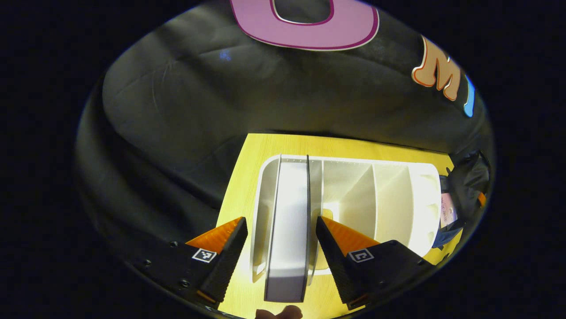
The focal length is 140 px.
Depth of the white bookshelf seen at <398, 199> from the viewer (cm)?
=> 18.9 centimeters
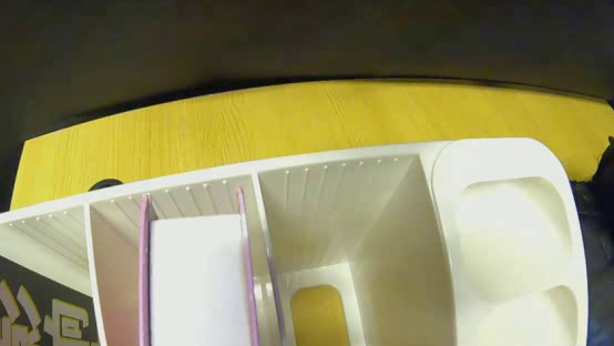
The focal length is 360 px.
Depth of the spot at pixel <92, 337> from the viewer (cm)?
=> 14.9 centimeters
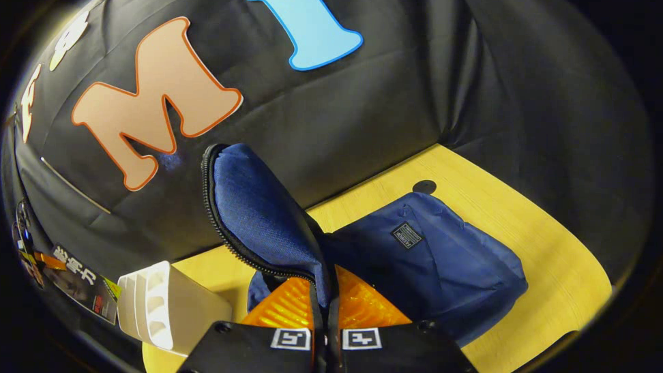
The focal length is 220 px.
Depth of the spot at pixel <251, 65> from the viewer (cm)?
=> 31.0 centimeters
